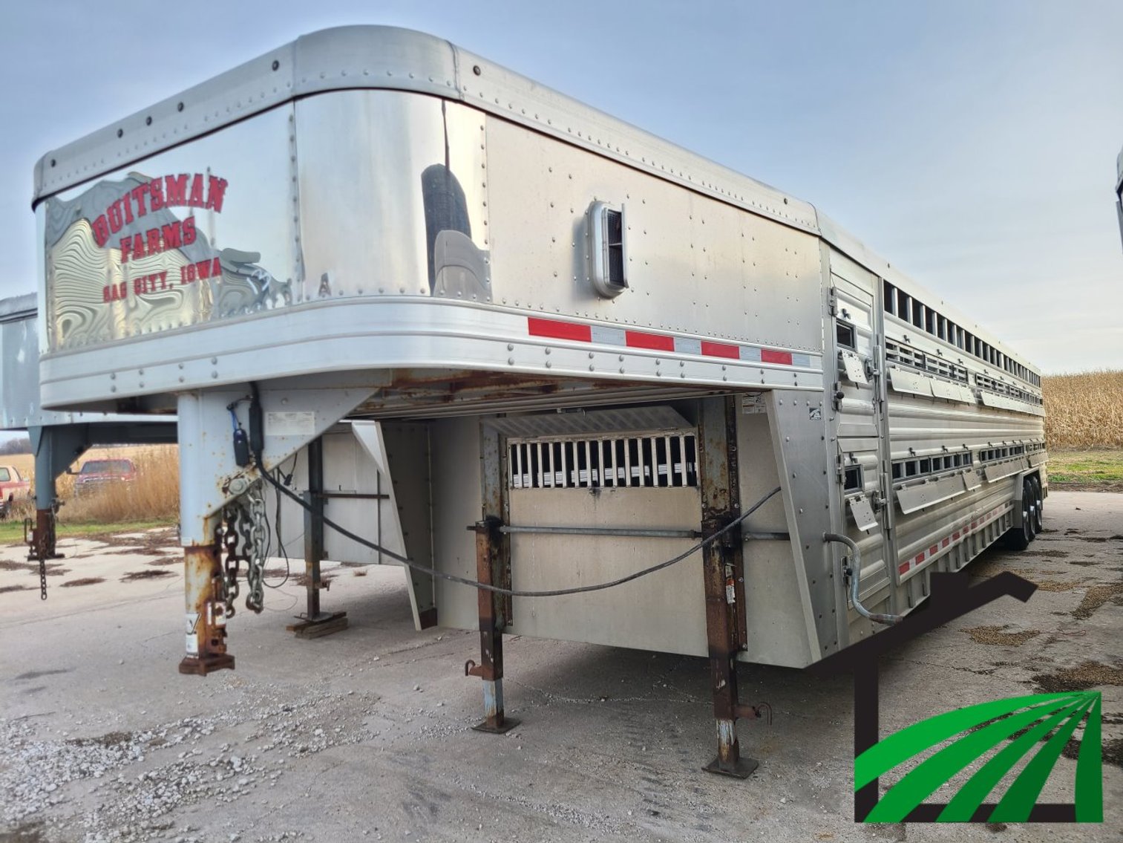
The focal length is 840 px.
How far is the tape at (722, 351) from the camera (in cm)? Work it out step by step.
Endpoints: (700, 347), (739, 353)
Real size ≈ 14.7 cm
Size in pixels = √((739 - 700)² + (353 - 347)²) = 39 px
Distance = focal length × real size / size in pixels = 840 × 14.7 / 39 = 316.6 cm
